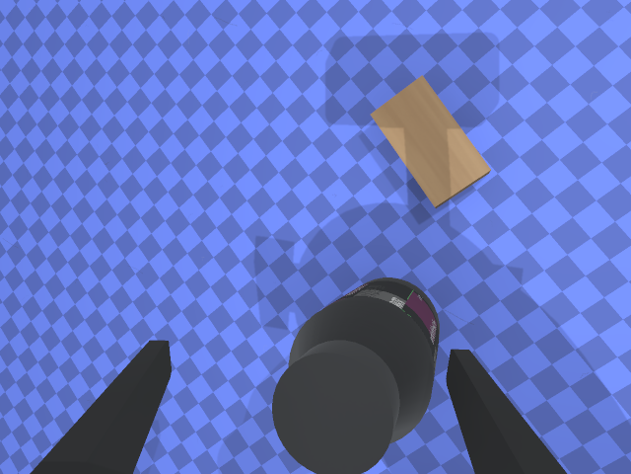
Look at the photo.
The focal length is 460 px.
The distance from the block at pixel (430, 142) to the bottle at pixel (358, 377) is 11.7 cm.
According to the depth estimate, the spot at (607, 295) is 18.5 cm from the camera.
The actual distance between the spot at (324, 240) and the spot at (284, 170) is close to 4.0 cm.
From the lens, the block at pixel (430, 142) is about 19.1 cm away.
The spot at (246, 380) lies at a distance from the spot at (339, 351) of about 13.4 cm.
